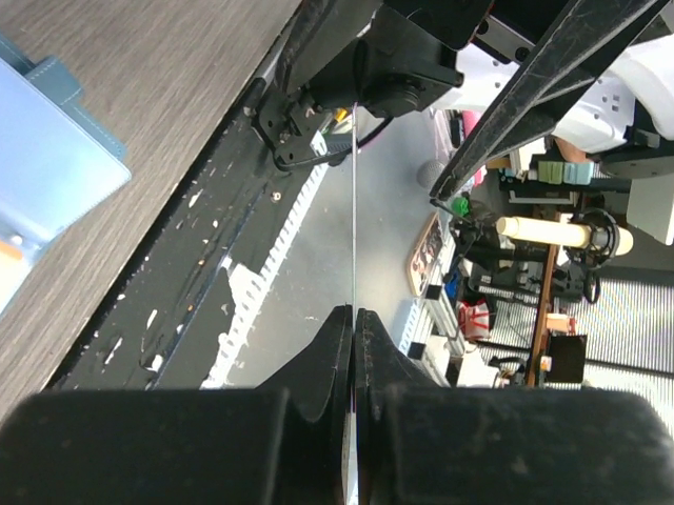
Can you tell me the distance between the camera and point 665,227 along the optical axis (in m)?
0.849

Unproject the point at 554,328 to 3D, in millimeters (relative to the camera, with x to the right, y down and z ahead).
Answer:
(1308, 460, 2663)

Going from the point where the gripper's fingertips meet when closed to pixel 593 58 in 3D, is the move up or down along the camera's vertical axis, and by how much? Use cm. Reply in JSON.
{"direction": "up", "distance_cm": 8.6}

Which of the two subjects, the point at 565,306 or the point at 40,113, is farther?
the point at 565,306

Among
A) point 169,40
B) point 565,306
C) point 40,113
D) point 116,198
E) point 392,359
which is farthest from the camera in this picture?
point 565,306

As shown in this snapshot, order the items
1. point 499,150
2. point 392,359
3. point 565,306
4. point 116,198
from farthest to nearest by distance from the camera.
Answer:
point 565,306
point 116,198
point 499,150
point 392,359

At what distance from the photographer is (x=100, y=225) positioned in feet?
0.957

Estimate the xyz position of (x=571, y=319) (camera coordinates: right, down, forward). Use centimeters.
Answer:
(139.0, 39.7, 262.1)

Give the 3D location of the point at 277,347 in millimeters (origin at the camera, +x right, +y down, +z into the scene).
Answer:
(-58, 94, 452)

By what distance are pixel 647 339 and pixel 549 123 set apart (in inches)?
184.45

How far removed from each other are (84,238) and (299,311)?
0.236 metres

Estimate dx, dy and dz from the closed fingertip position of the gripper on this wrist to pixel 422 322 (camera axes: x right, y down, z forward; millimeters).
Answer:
(149, 106, 653)

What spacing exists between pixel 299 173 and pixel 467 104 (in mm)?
171

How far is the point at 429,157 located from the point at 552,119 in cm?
60.9

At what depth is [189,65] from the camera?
1.109 ft

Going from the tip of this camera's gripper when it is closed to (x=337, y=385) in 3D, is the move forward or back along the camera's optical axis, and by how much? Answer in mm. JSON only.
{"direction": "back", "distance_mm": 68}

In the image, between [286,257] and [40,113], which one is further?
[286,257]

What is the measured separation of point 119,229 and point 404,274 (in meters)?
0.487

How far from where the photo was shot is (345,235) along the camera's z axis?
54.8 cm

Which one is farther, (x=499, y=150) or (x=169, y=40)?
(x=169, y=40)

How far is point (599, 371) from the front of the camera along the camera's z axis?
4006 mm

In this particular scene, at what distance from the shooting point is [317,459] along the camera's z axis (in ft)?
0.166

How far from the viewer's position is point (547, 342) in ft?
8.739

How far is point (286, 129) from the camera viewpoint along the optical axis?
0.424 m

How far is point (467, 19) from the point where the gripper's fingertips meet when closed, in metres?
0.123

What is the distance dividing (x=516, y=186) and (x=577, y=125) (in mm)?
4120

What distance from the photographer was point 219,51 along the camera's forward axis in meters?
0.361
